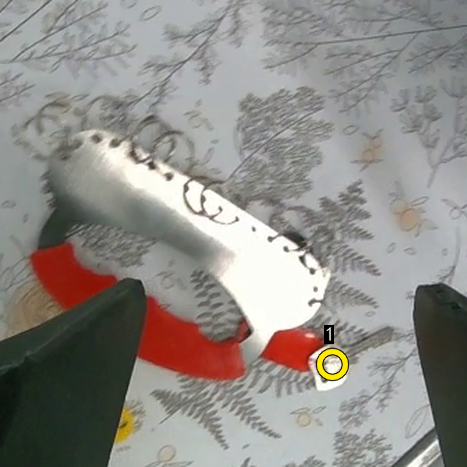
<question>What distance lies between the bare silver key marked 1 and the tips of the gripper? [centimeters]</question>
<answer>16.0 cm</answer>
